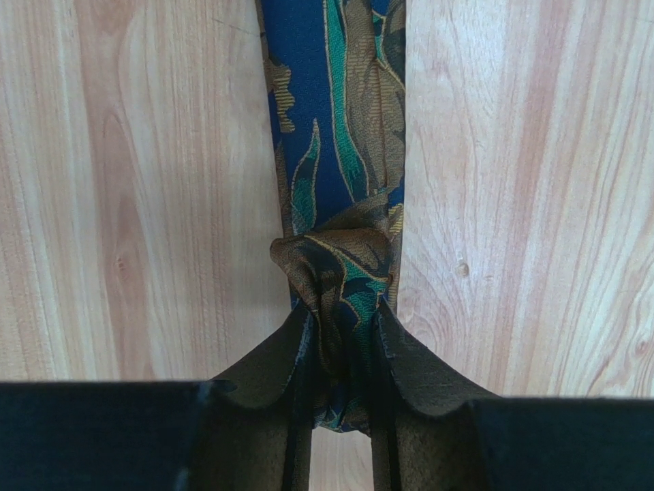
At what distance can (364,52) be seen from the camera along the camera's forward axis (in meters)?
0.130

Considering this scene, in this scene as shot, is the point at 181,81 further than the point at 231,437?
Yes

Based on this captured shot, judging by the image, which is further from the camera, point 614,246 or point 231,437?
point 614,246

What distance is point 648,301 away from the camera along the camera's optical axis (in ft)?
0.513

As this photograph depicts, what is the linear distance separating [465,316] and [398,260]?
0.116 ft

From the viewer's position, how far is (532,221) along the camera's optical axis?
0.495 feet

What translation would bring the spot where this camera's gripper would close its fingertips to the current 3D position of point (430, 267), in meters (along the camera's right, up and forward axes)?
(0.031, 0.013, 0.007)

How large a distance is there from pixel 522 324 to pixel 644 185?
64 mm

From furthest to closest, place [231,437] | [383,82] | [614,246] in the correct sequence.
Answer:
[614,246]
[383,82]
[231,437]

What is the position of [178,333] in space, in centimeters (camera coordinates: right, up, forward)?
(-5.5, -3.3, 16.6)

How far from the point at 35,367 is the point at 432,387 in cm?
16.3

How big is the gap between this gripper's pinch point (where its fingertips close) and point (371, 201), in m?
0.036

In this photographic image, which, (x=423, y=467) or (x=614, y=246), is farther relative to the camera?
(x=614, y=246)

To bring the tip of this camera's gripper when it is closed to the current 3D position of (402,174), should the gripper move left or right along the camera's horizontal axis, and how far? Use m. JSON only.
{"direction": "right", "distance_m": 0.018}

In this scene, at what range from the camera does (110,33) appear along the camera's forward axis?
141 millimetres

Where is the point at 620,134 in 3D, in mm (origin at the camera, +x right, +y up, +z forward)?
(98, 37, 142)

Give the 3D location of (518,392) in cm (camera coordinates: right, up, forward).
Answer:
(7.5, -5.7, 16.8)

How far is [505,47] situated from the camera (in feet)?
0.451

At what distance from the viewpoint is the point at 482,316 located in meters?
0.160

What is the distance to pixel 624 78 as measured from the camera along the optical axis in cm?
13.8

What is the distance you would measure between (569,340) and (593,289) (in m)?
0.021

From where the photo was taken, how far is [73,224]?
157 millimetres

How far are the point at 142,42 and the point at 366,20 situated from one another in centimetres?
7.1

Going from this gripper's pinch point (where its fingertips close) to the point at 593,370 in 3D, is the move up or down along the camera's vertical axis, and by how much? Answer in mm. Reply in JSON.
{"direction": "down", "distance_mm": 28}

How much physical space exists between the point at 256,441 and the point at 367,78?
0.111 metres

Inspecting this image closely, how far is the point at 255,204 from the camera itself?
0.502 ft

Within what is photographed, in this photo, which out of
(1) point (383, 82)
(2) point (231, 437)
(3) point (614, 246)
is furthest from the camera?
(3) point (614, 246)
